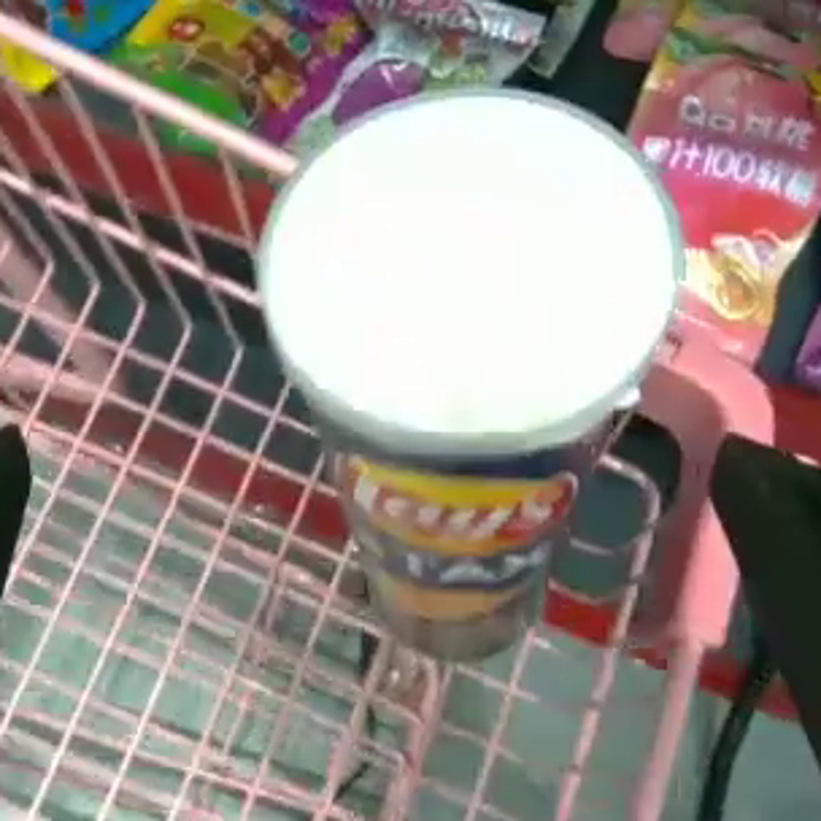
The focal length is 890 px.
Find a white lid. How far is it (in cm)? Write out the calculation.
Location: (468, 260)
Endpoints: (257, 271), (679, 271)
Apparent size = 679 - 257 = 422 px
Physical size ≈ 7.1 cm
Depth = focal length × physical size / apparent size = 890 × 7.1 / 422 = 15.0 cm
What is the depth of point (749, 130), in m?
0.46
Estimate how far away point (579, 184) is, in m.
0.15
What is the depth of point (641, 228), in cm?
14.7
